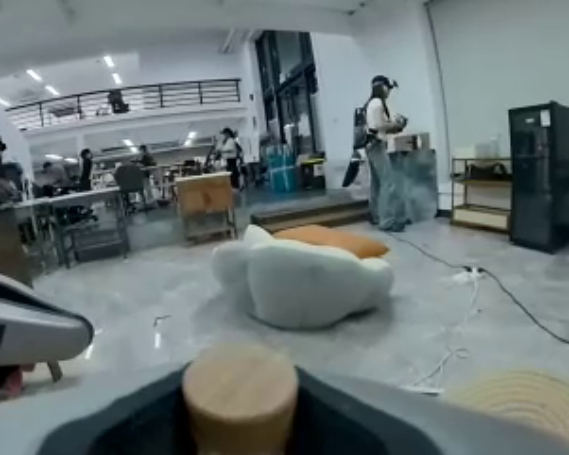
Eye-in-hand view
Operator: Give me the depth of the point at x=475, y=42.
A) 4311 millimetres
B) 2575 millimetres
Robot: B
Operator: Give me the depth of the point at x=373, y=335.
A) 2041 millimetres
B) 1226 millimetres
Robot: B
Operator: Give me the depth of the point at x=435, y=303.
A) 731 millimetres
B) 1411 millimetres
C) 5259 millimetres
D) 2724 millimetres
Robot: B
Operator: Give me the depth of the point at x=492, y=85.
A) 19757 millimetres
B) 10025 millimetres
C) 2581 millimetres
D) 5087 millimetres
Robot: C
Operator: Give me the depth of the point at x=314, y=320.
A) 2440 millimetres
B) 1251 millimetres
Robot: B
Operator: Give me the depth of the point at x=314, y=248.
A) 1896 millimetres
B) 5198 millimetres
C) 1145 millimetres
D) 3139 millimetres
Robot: C
